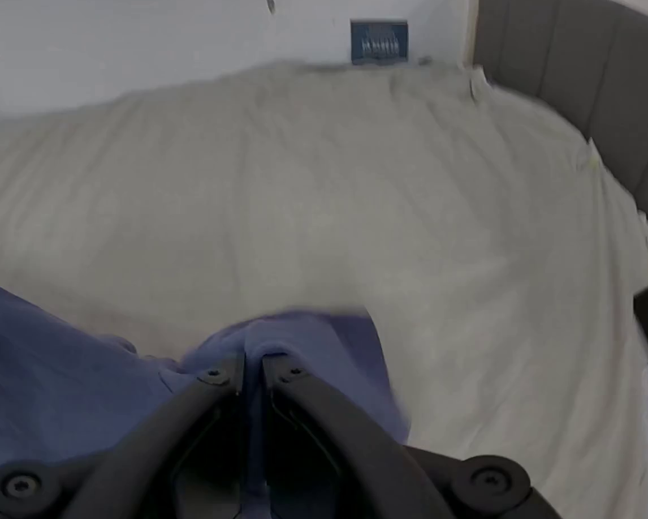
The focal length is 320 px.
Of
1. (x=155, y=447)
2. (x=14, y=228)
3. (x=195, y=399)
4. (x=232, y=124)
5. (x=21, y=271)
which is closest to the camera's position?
(x=155, y=447)

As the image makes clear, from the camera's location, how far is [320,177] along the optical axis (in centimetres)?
41.9

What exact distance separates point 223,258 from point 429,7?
93.8cm

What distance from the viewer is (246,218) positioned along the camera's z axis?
14.60 inches

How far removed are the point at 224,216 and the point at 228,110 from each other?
0.326 metres

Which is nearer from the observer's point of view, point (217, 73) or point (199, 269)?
point (199, 269)

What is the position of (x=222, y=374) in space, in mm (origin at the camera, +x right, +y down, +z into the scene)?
(-29, 35, 90)

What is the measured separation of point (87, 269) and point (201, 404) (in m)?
0.344

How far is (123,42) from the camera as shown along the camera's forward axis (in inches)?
25.65

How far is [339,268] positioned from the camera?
12.92 inches

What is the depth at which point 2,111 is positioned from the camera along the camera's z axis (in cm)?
67.0

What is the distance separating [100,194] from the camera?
0.399 metres

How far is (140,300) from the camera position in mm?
294

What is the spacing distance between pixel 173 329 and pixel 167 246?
11.0 cm

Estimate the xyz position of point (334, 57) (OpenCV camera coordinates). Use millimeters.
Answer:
(53, -584, 821)

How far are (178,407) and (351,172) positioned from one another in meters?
0.394

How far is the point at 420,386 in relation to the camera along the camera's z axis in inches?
10.11

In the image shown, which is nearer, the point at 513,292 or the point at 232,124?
the point at 513,292

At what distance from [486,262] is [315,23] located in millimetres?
792

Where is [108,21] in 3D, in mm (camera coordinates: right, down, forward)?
(-590, -675, 591)

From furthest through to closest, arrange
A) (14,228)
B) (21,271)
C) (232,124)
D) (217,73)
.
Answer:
(217,73), (232,124), (14,228), (21,271)

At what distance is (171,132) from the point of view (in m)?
0.522

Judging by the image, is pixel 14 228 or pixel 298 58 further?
pixel 298 58
